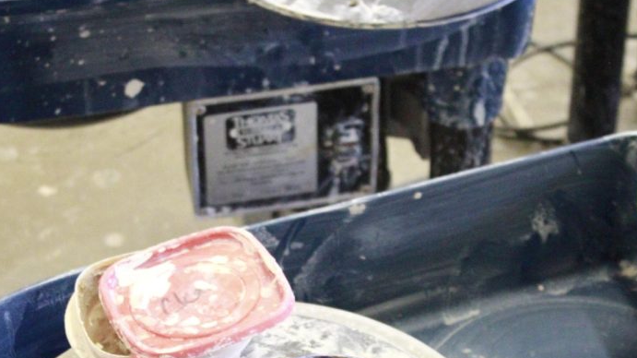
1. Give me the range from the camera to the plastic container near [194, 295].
1.25 m
